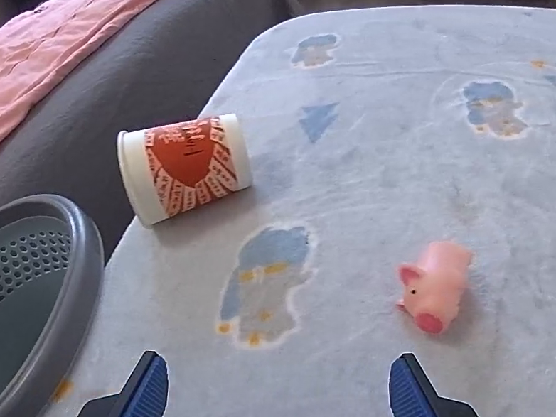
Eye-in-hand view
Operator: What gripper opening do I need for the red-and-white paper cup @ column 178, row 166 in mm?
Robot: Approximately 57 millimetres.
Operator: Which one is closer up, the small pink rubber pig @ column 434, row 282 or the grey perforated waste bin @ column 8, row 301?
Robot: I'd say the small pink rubber pig.
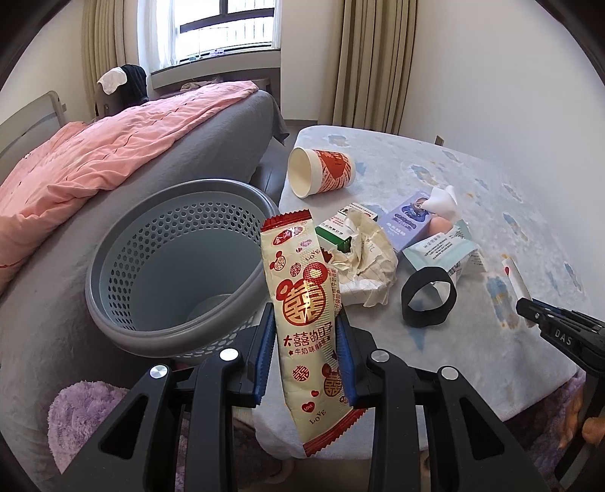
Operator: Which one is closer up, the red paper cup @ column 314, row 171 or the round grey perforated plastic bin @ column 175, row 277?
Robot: I'd say the red paper cup.
